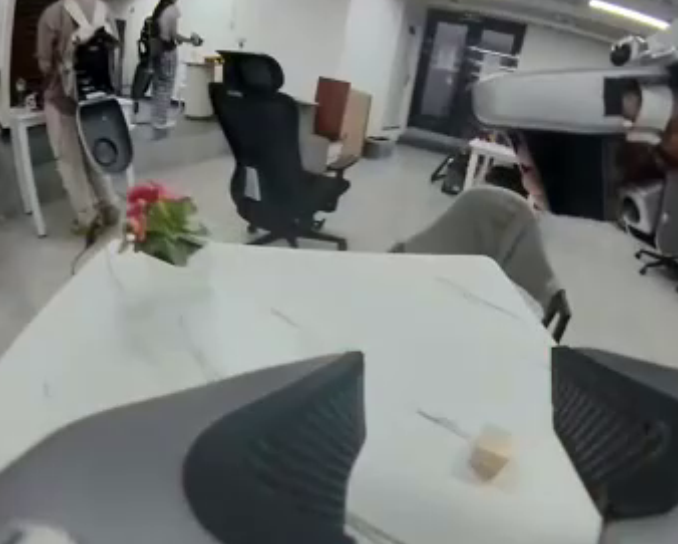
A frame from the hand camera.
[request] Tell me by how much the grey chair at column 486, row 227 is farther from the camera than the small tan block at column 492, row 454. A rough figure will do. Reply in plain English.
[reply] I'd say 64 centimetres.
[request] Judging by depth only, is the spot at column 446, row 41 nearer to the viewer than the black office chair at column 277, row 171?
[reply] no
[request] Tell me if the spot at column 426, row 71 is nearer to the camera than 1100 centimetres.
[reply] yes
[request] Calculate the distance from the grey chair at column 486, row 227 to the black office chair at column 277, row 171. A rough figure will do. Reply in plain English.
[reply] Around 96 centimetres, point to point.
